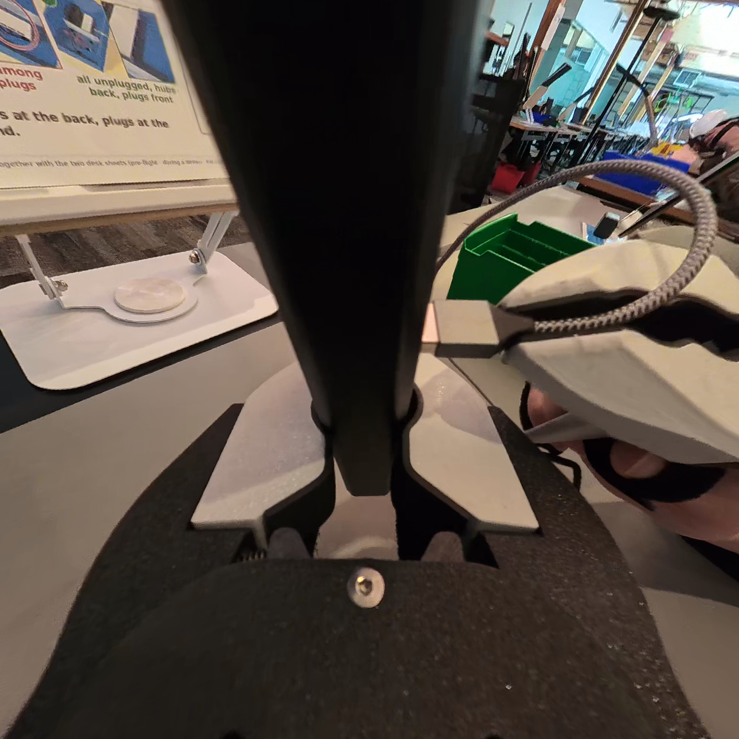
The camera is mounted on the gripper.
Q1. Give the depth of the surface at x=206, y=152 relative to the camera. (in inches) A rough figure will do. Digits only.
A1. 9

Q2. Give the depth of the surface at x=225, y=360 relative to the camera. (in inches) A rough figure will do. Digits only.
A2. 12

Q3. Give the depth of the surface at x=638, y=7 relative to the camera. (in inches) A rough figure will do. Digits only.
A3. 168

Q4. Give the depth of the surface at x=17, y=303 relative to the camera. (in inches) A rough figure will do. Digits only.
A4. 11

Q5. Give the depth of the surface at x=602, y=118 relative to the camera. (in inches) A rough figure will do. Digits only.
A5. 151

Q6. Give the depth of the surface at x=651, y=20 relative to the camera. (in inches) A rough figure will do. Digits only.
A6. 166

